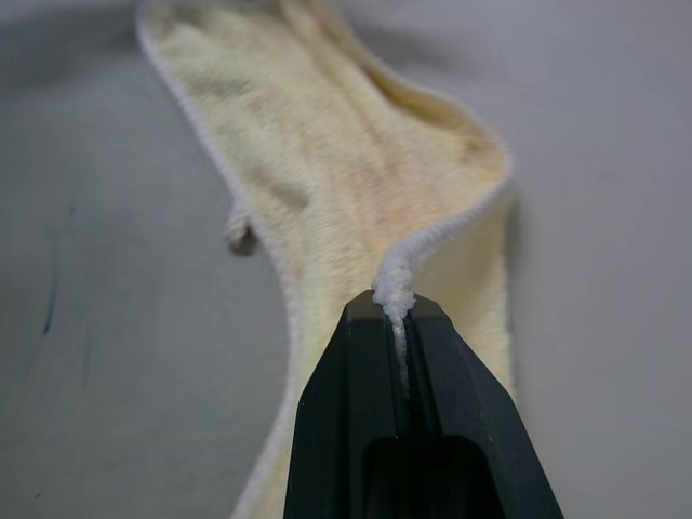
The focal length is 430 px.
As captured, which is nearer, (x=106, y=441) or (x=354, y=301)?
(x=354, y=301)

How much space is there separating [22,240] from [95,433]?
0.098 meters

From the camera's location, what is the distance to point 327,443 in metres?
0.061

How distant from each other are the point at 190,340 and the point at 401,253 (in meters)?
0.123

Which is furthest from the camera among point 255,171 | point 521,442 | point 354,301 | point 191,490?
point 255,171

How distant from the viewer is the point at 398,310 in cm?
8.2

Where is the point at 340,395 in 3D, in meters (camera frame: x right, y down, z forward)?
(0.000, 0.021, 0.067)

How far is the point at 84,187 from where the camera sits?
0.218 metres

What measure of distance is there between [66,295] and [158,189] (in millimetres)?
70

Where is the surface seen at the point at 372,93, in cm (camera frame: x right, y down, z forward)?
(2.0, -10.3, 26.5)

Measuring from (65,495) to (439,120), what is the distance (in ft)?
0.807

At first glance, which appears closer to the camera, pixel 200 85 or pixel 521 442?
pixel 521 442

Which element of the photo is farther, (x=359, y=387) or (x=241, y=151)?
(x=241, y=151)

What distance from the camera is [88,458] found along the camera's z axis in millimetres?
164

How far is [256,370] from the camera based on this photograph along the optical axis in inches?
7.26

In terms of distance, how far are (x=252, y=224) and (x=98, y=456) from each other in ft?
0.382

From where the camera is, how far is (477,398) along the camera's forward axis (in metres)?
0.064

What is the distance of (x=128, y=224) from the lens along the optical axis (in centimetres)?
21.2

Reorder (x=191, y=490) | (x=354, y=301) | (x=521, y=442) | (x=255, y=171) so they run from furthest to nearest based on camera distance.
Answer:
(x=255, y=171), (x=191, y=490), (x=354, y=301), (x=521, y=442)

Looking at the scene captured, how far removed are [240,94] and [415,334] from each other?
222 millimetres

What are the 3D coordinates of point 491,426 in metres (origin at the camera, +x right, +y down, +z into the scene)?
(0.022, 0.024, 0.061)

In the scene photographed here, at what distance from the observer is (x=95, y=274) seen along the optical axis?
7.75 inches

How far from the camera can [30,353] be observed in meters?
0.177
